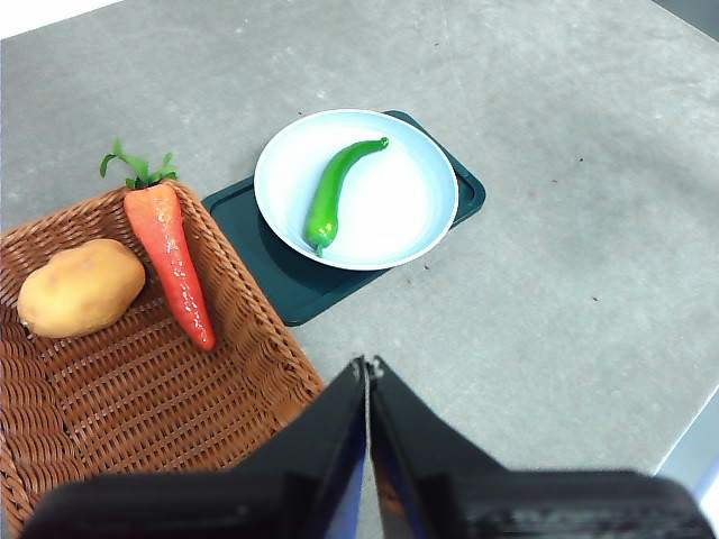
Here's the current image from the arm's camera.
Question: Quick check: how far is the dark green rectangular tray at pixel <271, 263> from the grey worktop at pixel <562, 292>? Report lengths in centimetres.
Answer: 28.0 cm

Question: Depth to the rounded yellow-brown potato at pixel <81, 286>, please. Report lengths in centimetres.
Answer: 37.1 cm

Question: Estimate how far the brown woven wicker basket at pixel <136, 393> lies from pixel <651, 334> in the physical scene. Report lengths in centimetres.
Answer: 45.2 cm

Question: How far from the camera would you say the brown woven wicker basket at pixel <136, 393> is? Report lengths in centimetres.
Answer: 38.8 cm

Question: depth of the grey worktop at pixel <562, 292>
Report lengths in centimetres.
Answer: 49.5 cm

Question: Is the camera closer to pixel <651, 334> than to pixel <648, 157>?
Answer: Yep

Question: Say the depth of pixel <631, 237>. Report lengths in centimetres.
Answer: 54.0 cm

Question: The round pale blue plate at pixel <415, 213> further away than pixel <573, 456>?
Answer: Yep

